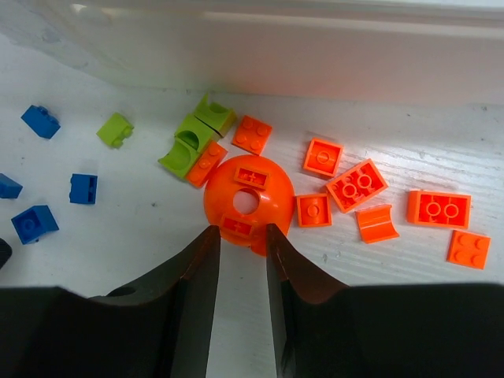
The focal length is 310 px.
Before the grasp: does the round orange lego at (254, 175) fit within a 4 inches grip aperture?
yes
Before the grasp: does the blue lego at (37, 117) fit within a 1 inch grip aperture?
yes
